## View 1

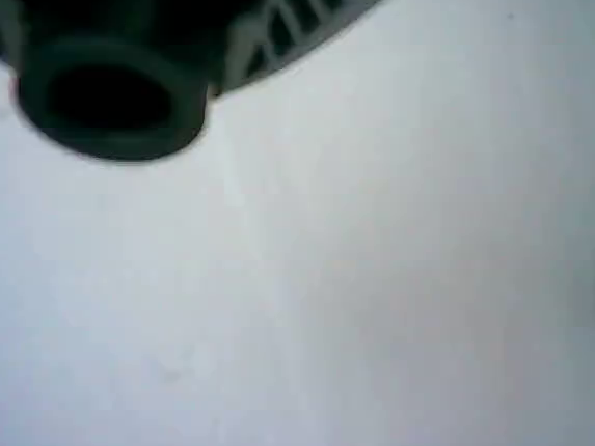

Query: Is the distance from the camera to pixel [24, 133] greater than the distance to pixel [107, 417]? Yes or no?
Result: No
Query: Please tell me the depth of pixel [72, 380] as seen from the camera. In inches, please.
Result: 7.2 in
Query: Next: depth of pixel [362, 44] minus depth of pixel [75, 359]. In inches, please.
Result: -1.1 in
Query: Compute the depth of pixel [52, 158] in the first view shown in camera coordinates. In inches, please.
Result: 5.9 in
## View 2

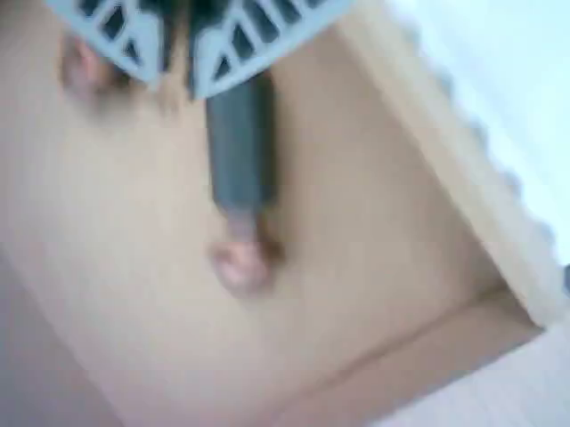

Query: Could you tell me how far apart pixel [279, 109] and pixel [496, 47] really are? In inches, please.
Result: 2.4 in
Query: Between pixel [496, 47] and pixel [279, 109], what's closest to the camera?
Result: Pixel [496, 47]
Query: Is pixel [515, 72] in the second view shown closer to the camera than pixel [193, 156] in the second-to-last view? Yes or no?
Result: Yes
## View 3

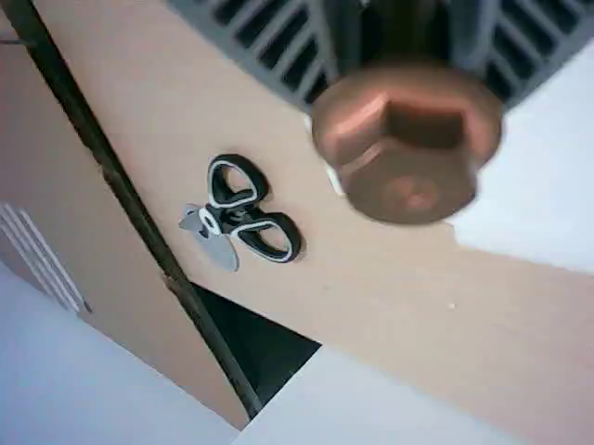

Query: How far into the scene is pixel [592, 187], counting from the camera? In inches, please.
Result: 3.7 in
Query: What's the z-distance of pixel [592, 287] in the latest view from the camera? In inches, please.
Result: 4.2 in
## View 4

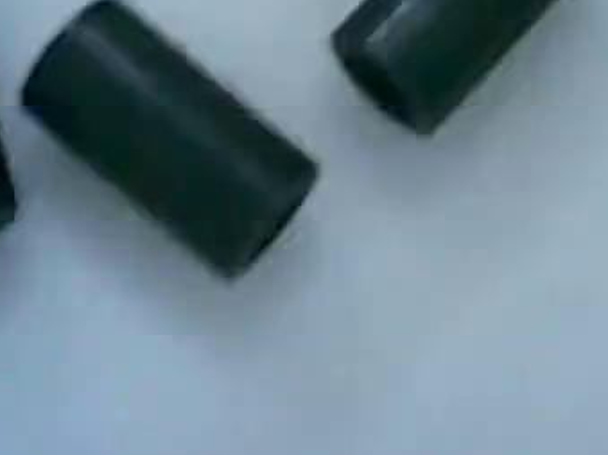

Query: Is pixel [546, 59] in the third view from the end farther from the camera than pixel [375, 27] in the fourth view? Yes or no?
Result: No
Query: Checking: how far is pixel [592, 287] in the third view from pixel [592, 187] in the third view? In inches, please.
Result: 1.1 in
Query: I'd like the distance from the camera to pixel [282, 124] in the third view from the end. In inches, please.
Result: 5.1 in
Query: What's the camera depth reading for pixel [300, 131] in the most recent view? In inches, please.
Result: 6.2 in
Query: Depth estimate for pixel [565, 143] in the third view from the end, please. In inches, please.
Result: 4.3 in
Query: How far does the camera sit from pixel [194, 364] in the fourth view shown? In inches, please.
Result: 6.7 in
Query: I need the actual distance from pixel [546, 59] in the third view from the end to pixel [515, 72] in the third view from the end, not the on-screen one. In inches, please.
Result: 0.3 in
